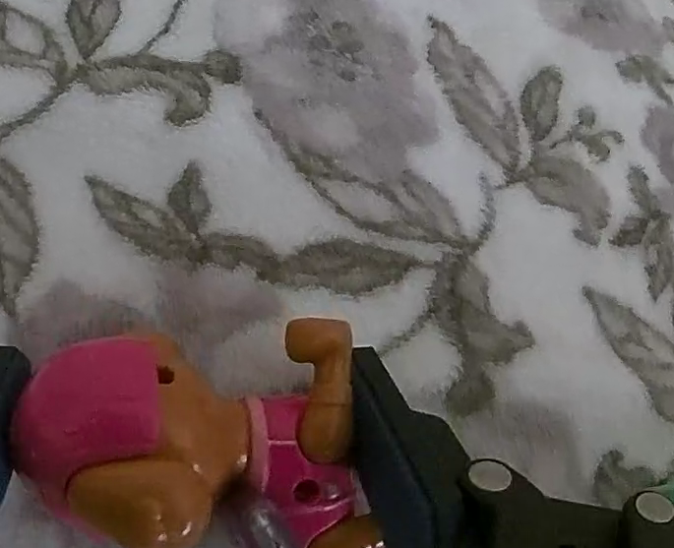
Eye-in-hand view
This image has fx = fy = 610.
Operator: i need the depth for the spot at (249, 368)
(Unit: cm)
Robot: The depth is 13.1 cm.
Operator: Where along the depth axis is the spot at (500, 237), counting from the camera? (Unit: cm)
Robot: The camera is 16.2 cm from the spot at (500, 237).
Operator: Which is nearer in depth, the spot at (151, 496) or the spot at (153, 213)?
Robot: The spot at (151, 496) is closest.
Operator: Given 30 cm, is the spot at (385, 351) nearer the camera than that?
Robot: yes
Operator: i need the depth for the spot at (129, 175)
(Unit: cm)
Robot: Its depth is about 13.7 cm.
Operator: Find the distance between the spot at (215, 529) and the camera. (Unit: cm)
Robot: The depth is 11.9 cm.
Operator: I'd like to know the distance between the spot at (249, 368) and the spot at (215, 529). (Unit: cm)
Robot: 3.6 cm
